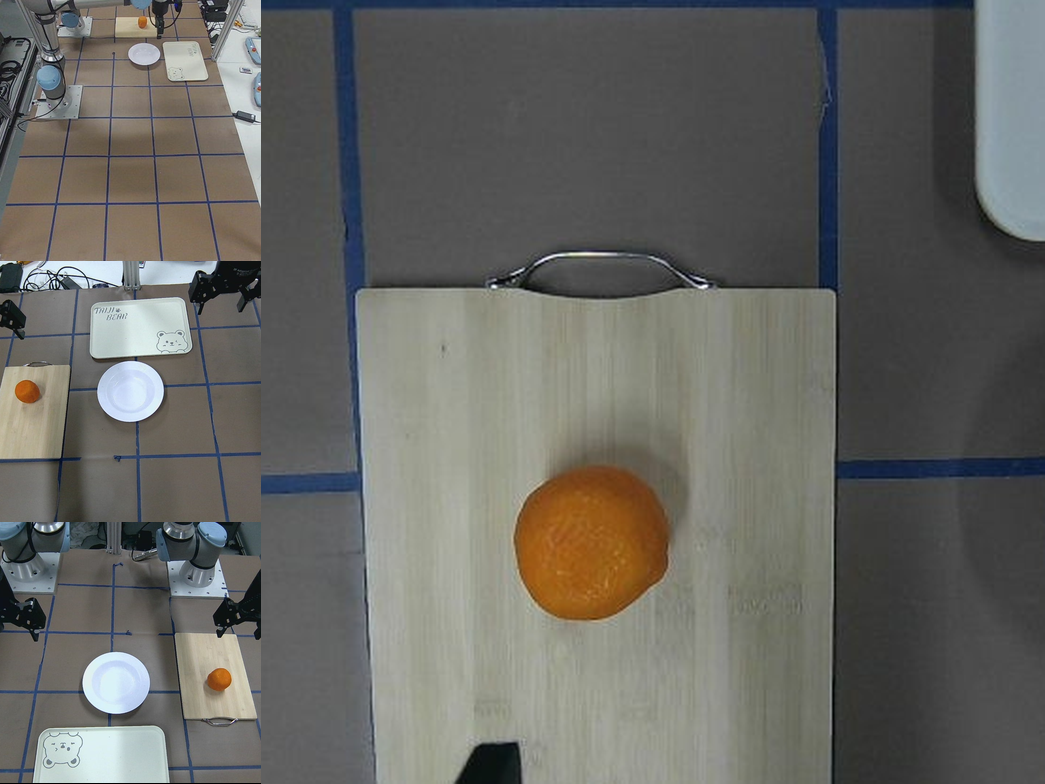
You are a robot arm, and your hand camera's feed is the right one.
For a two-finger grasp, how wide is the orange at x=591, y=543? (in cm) 7.3
